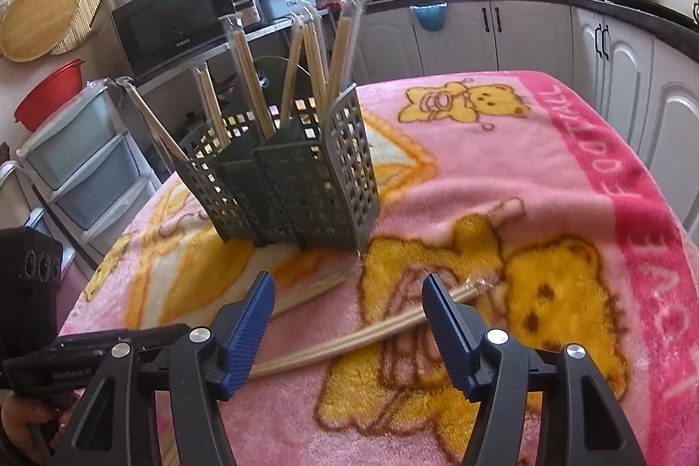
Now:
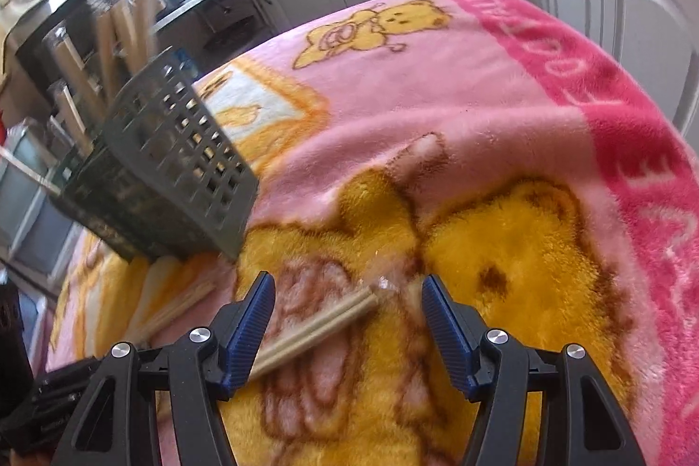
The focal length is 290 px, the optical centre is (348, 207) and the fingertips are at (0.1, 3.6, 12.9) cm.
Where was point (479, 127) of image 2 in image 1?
[547, 200]
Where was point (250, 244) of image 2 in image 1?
[376, 248]
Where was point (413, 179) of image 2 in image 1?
[503, 225]
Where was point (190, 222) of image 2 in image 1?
[332, 220]
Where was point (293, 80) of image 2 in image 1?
[400, 131]
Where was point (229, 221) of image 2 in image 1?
[364, 228]
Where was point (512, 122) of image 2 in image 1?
[566, 200]
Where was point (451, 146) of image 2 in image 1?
[528, 209]
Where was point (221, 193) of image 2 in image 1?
[363, 206]
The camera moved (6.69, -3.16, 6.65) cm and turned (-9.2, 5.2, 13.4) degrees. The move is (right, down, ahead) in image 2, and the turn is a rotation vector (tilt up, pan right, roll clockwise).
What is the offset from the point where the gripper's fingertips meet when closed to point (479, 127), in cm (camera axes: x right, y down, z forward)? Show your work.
In image 1: (547, 200)
Lens distortion: too large to triangulate
Estimated depth ≈ 14.3 cm
Right of the camera ≈ 7.2 cm
Down from the camera ≈ -4.4 cm
Offset = (right, down, depth) − fingertips = (7.2, -4.4, 14.3) − (0.1, 3.6, 12.9) = (7.1, -8.0, 1.4) cm
Between the fingers? no
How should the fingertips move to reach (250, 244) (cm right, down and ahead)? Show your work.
In image 1: (376, 248)
Lens distortion: small
Corrected for the turn = (376, 248) rotated by (9.2, -5.2, -13.4) degrees = (353, 197)
Disparity in x = 353 − 250 = 103 px
Pixels from centre = 353 − 348 = 5 px
Depth = (focal length × move right − pixels from centre × move ahead) ÷ disparity = (290 × 6.69 − 5 × 6.65) ÷ 103 = (1940.1 − 33.25) ÷ 103 = 1906.85 ÷ 103 = 18.5 cm
Right of the camera ≈ -6.5 cm
Down from the camera ≈ 2.5 cm
Offset = (right, down, depth) − fingertips = (-6.5, 2.5, 18.5) − (0.1, 3.6, 12.9) = (-6.6, -1.1, 5.6) cm
Between the fingers? no
